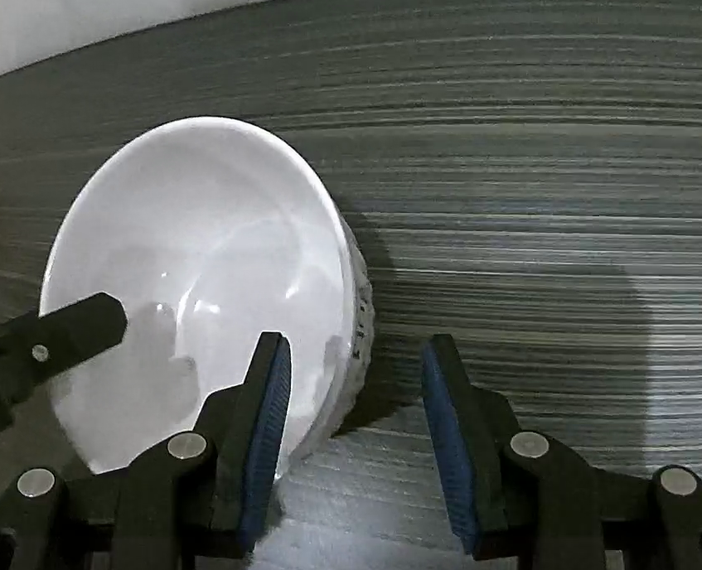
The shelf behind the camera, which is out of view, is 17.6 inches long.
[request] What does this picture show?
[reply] It shows a white bowl on a dark grey streaked surface, with black gripper fingers with blue pads reaching in from the bottom.
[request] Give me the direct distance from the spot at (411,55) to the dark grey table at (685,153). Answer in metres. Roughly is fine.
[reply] 0.12
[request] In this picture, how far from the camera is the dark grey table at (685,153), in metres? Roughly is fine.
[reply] 0.16
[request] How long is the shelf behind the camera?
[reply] The shelf is 17.6 inches long.
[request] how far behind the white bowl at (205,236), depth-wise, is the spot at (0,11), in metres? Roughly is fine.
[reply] 0.08
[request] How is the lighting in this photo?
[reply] It is fairly dim, with soft shadows and a few bright reflections.
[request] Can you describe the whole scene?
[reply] A glossy white bowl sits on the left side of a grey surface covered in fine streaks. Black gripper parts come in from the bottom and left edges, and two of the fingers have blue ridged pads. The right side of the surface is clear apart from shadows, and a pale area shows in the top left corner.
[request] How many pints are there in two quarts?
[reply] There are four pints in two quarts.
